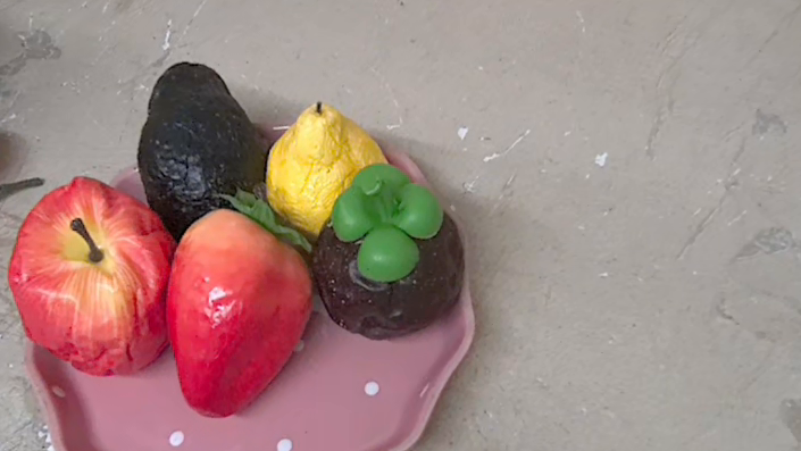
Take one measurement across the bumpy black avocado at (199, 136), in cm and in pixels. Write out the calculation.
True span ≈ 5.2 cm
Edge pixels: (138, 172), (244, 112)
Span in pixels = sqrt((244 - 138)^2 + (172 - 112)^2) = 122 px
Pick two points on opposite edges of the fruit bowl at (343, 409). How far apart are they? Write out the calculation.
True span ≈ 15.7 cm
Edge pixels: (54, 447), (438, 394)
Span in pixels = sqrt((438 - 54)^2 + (447 - 394)^2) = 388 px
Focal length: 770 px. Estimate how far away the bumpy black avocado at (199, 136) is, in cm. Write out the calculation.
Depth = focal length * true span / span in pixels = 770 * 5.2 / 122 = 32.8 cm
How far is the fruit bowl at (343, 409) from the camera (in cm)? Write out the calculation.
Depth = focal length * true span / span in pixels = 770 * 15.7 / 388 = 31.2 cm
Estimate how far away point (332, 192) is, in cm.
33.2
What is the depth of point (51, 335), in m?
0.297
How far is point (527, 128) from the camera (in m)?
0.399
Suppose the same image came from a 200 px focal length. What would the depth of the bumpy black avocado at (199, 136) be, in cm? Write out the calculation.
Depth = focal length * true span / span in pixels = 200 * 5.2 / 122 = 8.5 cm
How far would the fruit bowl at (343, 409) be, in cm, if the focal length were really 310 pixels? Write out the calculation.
Depth = focal length * true span / span in pixels = 310 * 15.7 / 388 = 12.5 cm
